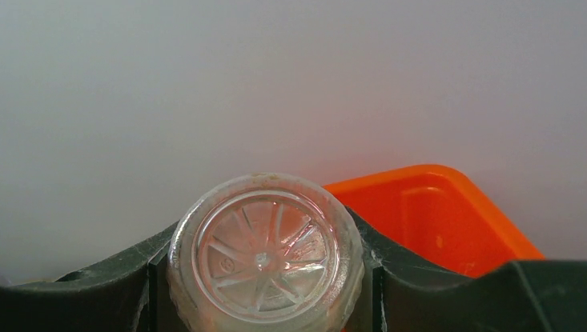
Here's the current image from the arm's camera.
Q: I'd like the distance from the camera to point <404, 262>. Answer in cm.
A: It's roughly 8.4 cm from the lens.
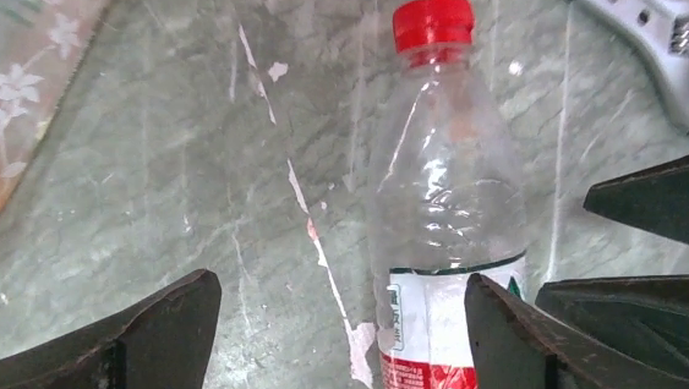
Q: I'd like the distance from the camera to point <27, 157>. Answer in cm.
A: It's roughly 19.9 cm from the lens.
